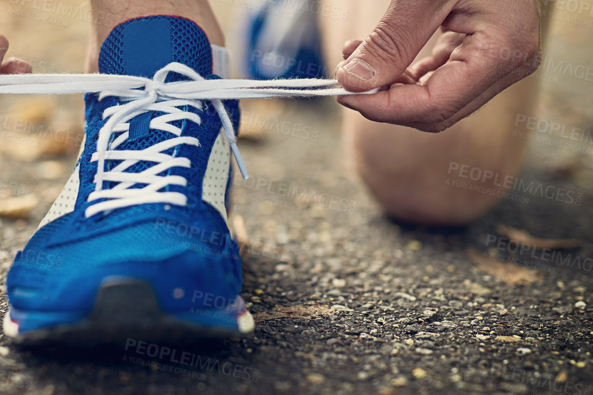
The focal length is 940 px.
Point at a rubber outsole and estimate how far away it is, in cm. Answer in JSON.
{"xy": [129, 322], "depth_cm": 40.2}
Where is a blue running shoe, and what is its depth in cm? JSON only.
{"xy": [139, 212], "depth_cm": 43.4}
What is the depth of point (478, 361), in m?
0.432
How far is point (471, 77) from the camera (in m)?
0.430
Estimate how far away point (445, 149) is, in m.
0.622
